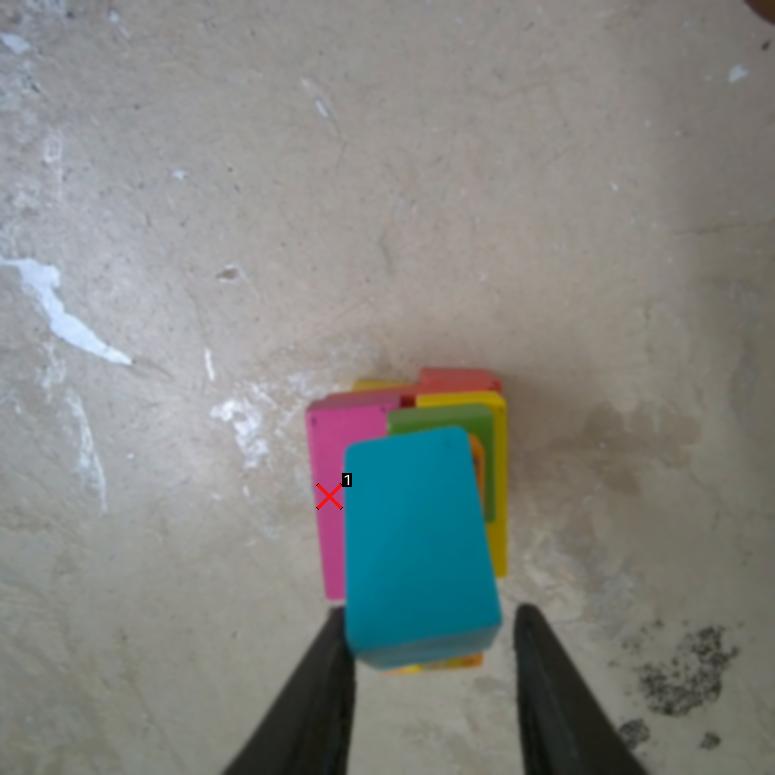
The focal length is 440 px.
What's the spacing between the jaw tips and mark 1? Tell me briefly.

5.5 cm in a straight line.

